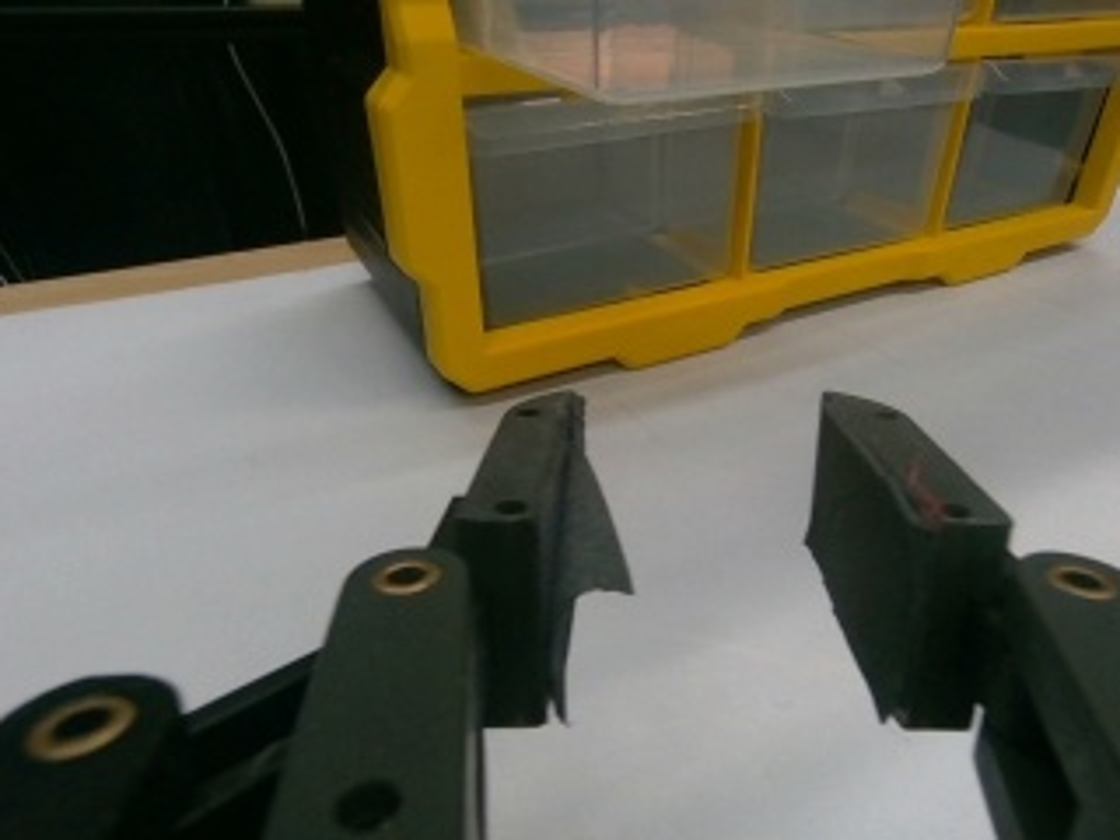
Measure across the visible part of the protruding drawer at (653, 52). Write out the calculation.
Actual size ~ 13.3 cm
Edge pixels: (477, 52), (946, 52)
Apparent size = 946 - 477 = 469 px
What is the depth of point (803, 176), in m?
0.328
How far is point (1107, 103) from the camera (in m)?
0.406
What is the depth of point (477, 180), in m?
0.253
